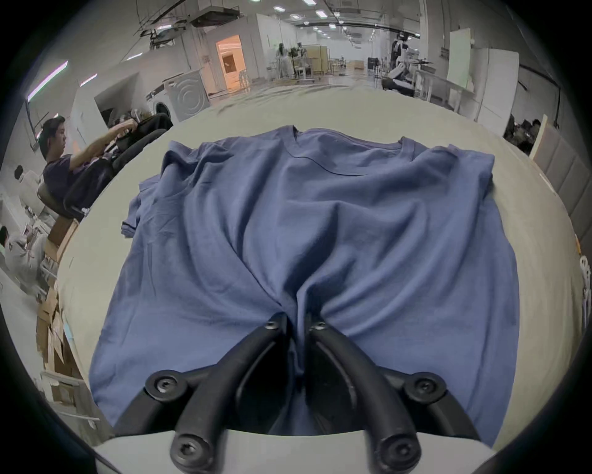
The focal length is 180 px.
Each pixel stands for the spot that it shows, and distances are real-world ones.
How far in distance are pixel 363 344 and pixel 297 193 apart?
148 millimetres

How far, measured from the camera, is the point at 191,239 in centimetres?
17.0

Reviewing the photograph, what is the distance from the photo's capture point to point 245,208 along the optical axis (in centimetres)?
17.4

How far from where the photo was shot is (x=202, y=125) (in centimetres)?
43.7

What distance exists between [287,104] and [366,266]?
0.538m

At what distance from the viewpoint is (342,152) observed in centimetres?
20.5

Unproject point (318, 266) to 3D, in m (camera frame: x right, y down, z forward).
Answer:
(0.018, 0.022, 0.136)

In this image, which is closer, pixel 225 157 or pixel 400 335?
pixel 400 335

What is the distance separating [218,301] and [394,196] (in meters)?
0.197

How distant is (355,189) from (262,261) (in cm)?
11.4

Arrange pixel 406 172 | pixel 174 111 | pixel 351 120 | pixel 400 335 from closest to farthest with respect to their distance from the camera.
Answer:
pixel 400 335 → pixel 406 172 → pixel 351 120 → pixel 174 111

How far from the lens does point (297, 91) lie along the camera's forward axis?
583mm

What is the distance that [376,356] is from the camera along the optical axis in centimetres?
10.5

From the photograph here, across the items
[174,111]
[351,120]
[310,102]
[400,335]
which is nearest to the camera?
[400,335]

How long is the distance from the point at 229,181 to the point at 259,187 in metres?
0.047

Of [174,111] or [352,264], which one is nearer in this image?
[352,264]

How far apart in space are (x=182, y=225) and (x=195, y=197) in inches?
1.65

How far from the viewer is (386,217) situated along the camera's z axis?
148 mm

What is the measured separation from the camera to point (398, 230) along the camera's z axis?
0.470ft

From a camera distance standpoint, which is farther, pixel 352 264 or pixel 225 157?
pixel 225 157

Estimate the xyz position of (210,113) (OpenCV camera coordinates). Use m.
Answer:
(-0.348, -0.507, 0.540)

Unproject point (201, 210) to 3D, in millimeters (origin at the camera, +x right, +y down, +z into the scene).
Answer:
(-111, -33, 187)

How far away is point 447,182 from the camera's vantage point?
15.6cm
